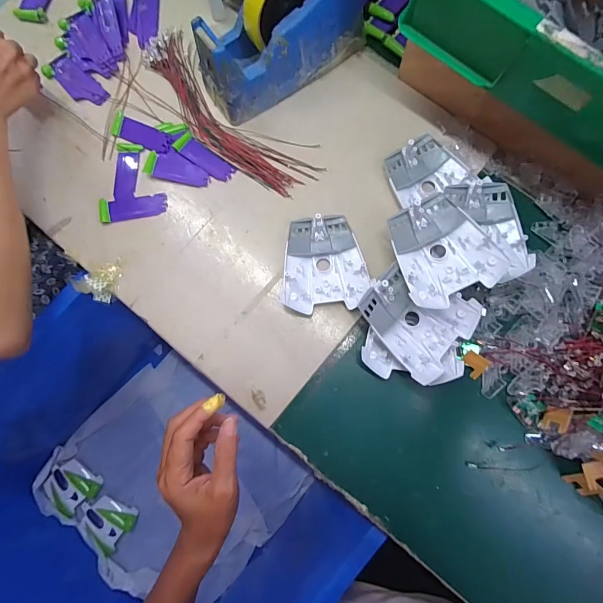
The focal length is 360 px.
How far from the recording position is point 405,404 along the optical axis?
1.262 feet

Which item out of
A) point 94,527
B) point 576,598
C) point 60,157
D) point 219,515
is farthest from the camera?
point 94,527

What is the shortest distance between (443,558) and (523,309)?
0.269 m

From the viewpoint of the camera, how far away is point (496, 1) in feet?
0.909

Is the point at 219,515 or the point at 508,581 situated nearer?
the point at 219,515

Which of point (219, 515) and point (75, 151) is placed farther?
point (75, 151)

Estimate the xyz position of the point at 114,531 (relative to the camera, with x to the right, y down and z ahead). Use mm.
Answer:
(-376, 463, 715)

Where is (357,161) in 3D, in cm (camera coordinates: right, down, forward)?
(6.9, -17.3, 43.8)

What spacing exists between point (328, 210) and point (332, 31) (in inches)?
7.94

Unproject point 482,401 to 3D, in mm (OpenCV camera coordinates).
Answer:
(195, 108, 384)

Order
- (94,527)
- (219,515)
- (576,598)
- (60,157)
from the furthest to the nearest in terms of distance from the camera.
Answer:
1. (94,527)
2. (60,157)
3. (576,598)
4. (219,515)

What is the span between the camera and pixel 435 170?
0.423 meters

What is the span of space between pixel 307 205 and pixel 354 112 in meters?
0.138

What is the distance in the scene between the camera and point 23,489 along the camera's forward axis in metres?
0.690

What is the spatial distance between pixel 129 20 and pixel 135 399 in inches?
26.33

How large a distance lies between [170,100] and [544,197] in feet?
1.544

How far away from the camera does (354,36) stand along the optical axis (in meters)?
0.439

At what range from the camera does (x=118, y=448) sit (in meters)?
0.758

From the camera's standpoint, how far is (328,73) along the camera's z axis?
46.1 centimetres

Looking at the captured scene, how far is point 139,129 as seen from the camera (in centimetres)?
44.5

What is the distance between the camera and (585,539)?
36.1 cm

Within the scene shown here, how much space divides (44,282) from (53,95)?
0.249 m

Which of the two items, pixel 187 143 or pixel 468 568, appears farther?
pixel 187 143
